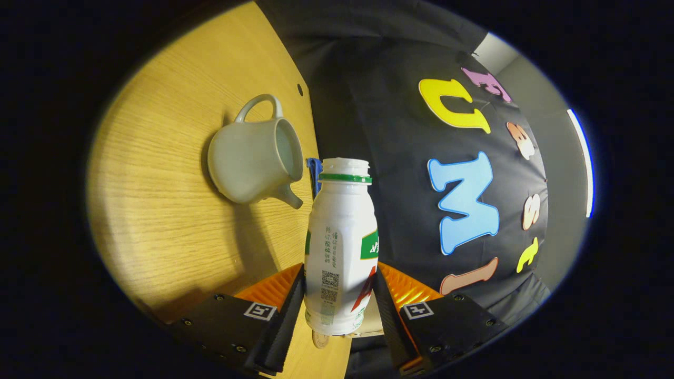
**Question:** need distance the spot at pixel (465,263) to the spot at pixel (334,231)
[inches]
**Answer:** 25.0 in.

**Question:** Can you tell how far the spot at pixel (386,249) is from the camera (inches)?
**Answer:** 19.4 in.

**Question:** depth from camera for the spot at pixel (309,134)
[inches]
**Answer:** 19.9 in.

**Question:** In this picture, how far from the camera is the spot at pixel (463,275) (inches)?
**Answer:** 17.0 in.

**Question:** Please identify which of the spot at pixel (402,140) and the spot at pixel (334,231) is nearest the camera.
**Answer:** The spot at pixel (334,231).

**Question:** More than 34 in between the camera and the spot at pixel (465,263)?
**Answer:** No.

